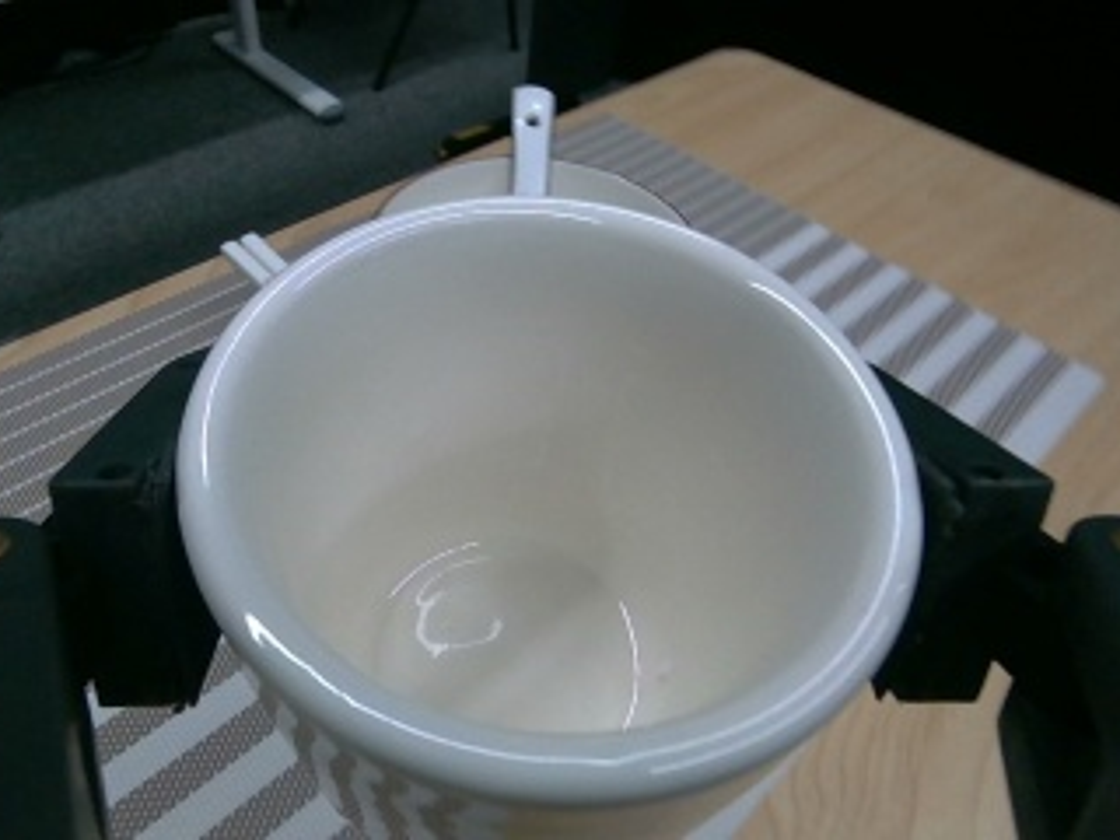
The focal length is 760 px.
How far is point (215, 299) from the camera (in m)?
0.350
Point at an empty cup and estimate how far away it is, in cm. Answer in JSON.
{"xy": [547, 509], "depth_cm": 12.3}
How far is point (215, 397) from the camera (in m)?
0.078
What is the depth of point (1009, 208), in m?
0.425
